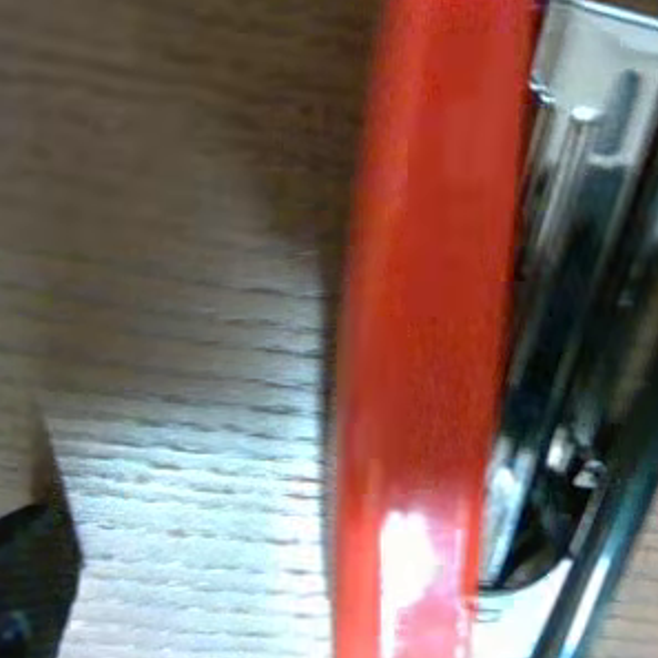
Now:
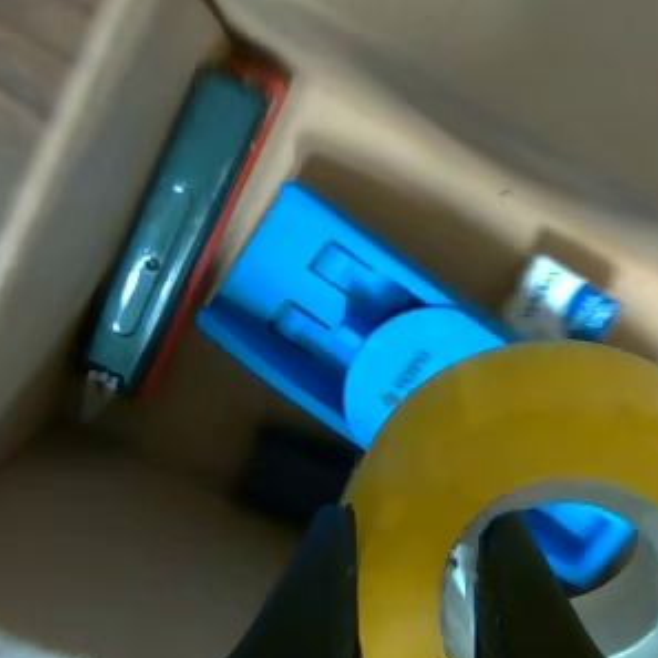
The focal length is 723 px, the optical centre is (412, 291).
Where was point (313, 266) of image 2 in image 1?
out of view
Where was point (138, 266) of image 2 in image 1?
out of view
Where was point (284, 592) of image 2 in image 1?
on the gripper
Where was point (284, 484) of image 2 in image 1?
out of view
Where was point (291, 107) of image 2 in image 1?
out of view
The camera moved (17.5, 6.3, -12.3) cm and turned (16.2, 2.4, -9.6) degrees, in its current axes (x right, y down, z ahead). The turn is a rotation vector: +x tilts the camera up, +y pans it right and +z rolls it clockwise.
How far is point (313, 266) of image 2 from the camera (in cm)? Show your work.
In image 1: out of view, so can't triangulate
Depth by eye ~ 21.5 cm
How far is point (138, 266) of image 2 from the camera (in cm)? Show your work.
In image 1: out of view, so can't triangulate
Depth by eye ~ 18.7 cm
